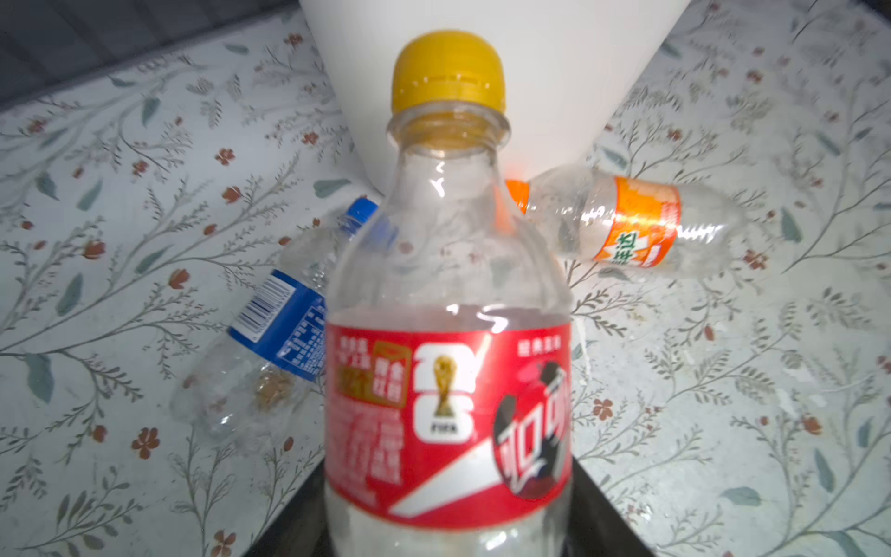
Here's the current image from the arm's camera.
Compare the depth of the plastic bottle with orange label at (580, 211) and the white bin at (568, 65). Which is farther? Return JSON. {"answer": "plastic bottle with orange label"}
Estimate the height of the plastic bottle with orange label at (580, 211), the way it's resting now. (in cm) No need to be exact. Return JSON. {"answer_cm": 6}
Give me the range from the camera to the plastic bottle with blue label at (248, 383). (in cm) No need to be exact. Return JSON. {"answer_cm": 16}
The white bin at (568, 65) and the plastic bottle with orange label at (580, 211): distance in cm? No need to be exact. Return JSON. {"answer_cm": 8}
